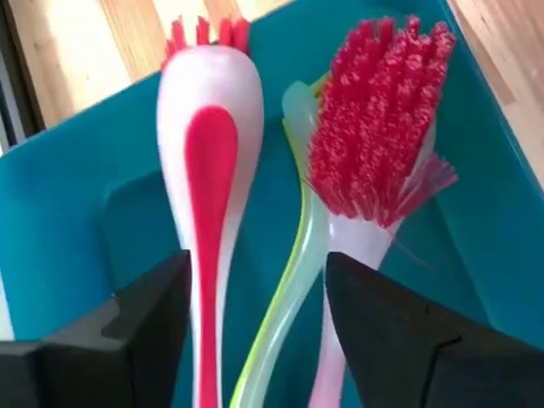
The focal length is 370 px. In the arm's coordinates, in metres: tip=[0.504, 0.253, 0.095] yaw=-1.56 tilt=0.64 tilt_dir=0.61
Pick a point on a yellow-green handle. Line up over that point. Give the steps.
Yellow-green handle: at (313, 239)
Spot straight below the gripper: (305, 270)
Error right in the image ≈ 0.003 m
Error up in the image ≈ 0.013 m
Image right, in the arm's axes = (cos(yaw), sin(yaw)) = (cos(-1.56), sin(-1.56)) = (0.011, -1.000)
Image up, in the arm's axes = (-sin(yaw), cos(yaw)) = (1.000, 0.011)
Move = error right × image right + error up × image up = 0.003 × (0.011, -1.000) + 0.013 × (1.000, 0.011) = (0.013, -0.003) m
Target = tip + move = (0.504, 0.253) + (0.013, -0.003) = (0.517, 0.250) m
Length of the move = √(0.013² + (-0.003)²) = 0.013 m
Lined up already (within 0.02 m)? 0.013 < 0.02, so yes
